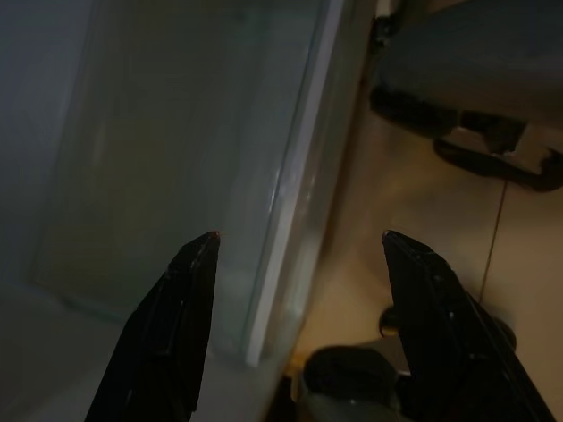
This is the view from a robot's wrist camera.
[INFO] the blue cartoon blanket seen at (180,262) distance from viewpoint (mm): No blue cartoon blanket in this image
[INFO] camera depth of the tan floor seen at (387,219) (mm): 650
